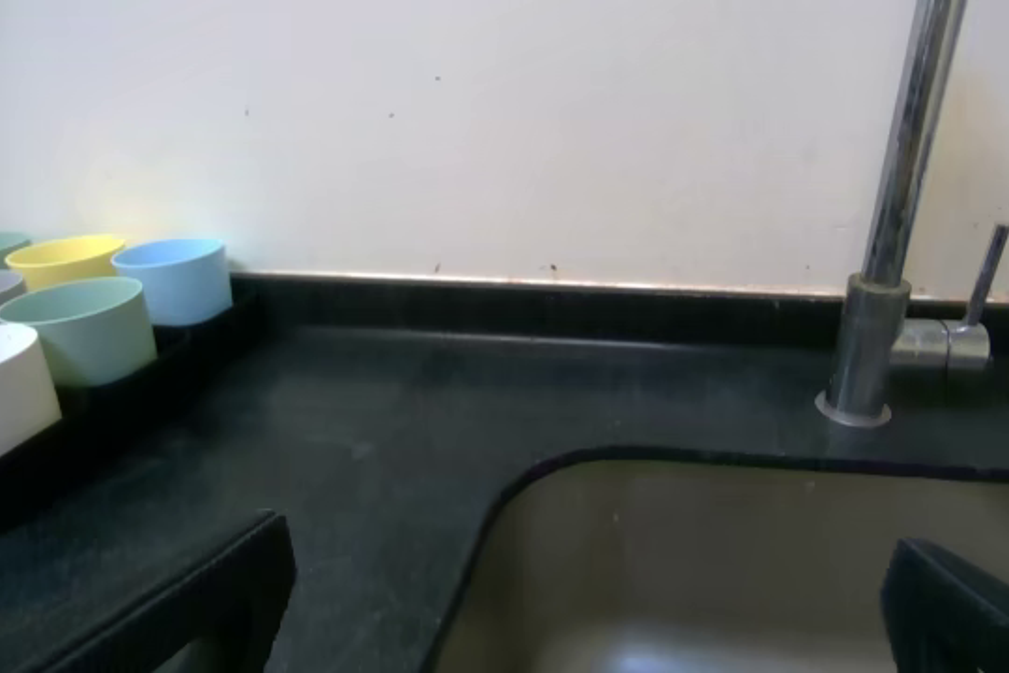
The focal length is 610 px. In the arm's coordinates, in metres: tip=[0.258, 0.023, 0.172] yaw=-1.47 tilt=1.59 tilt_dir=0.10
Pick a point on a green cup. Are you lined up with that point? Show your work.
Green cup: at (111, 343)
Where the gripper would land if it went straight down: below the image
Error right in the image ≈ -0.312 m
Error up in the image ≈ 0.264 m
Image right, in the arm's axes = (cos(yaw), sin(yaw)) = (cos(-1.47), sin(-1.47)) = (0.101, -0.995)
Image up, in the arm's axes = (-sin(yaw), cos(yaw)) = (0.995, 0.101)
Move = error right · image right + error up · image up = -0.312 · (0.101, -0.995) + 0.264 · (0.995, 0.101) = (0.231, 0.337) m
New position = tip + move = (0.258, 0.023) + (0.231, 0.337) = (0.489, 0.360) m
Distance to move = √(0.231² + 0.337²) = 0.409 m
Lined up (within 0.02 m)? 0.409 ≥ 0.02, so no
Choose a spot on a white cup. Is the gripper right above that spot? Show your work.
White cup: at (23, 389)
Where the gripper would land if it went straight down: below the image
Error right in the image ≈ -0.312 m
Error up in the image ≈ 0.201 m
Image right, in the arm's axes = (cos(yaw), sin(yaw)) = (cos(-1.47), sin(-1.47)) = (0.101, -0.995)
Image up, in the arm's axes = (-sin(yaw), cos(yaw)) = (0.995, 0.101)
Move = error right · image right + error up · image up = -0.312 · (0.101, -0.995) + 0.201 · (0.995, 0.101) = (0.168, 0.331) m
New position = tip + move = (0.258, 0.023) + (0.168, 0.331) = (0.426, 0.354) m
Distance to move = √(0.168² + 0.331²) = 0.371 m
Lined up (within 0.02 m)? 0.371 ≥ 0.02, so no
